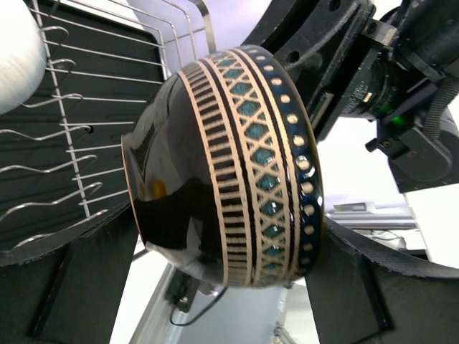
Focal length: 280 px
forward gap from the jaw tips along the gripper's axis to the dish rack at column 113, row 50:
30.8 cm
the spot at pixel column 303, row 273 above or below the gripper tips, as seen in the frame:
below
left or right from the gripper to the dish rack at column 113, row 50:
left
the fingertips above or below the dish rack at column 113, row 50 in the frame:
below
